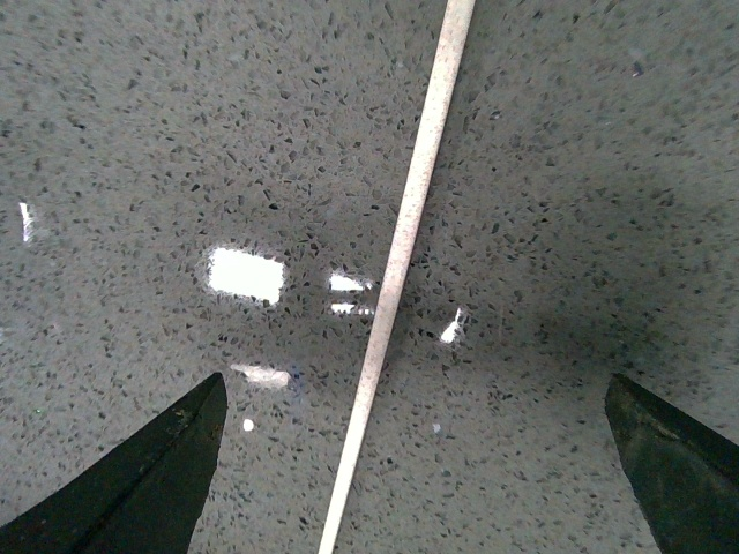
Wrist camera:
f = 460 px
Judging from the image, how far is the point at (186, 367) from the chopstick @ (401, 253)?
(A) 3.7 centimetres
(B) 8.4 centimetres
(C) 5.6 centimetres
B
Say how far the point at (231, 254) is from the point at (400, 279).
(A) 10.9 centimetres
(B) 5.5 centimetres
(C) 7.7 centimetres
B
Let me know the depth of the point at (89, 65).
(A) 7.6 centimetres
(B) 13.9 centimetres
B
Of the two, the point at (694, 468) and the point at (231, 254), which is closest to the camera?
(A) the point at (694, 468)
(B) the point at (231, 254)
A
